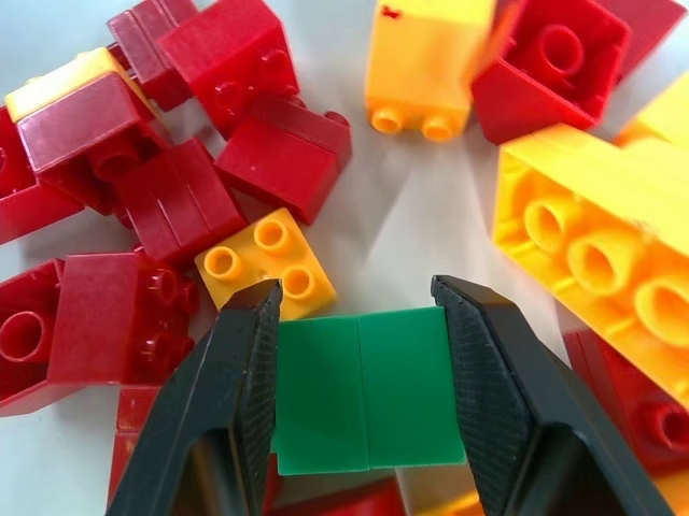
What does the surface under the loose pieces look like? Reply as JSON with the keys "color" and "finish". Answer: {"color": "whitish grey", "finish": "smooth and slightly shiny"}
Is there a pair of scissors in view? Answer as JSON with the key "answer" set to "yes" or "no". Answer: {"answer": "no"}
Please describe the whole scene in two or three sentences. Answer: Red and yellow-orange toy building bricks are scattered over a pale, smooth surface. In the foreground, two black gripper fingers hold a green block with a seam down its middle.
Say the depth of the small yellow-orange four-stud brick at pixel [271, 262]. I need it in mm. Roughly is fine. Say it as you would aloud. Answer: one hundred eleven millimetres
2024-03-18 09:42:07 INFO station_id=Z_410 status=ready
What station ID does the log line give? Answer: The station ID is Z_410.
